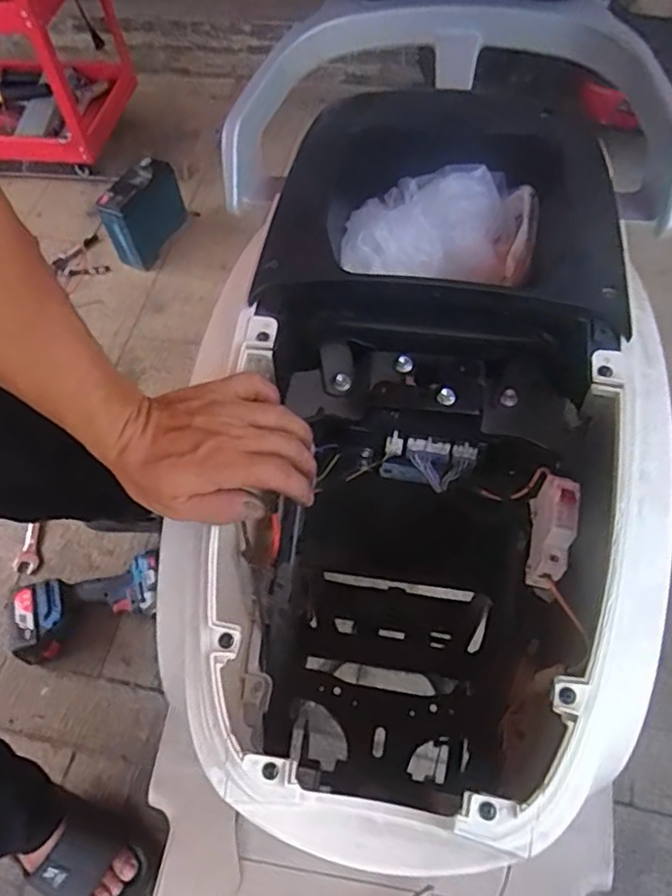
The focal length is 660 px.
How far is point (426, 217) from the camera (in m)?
0.578
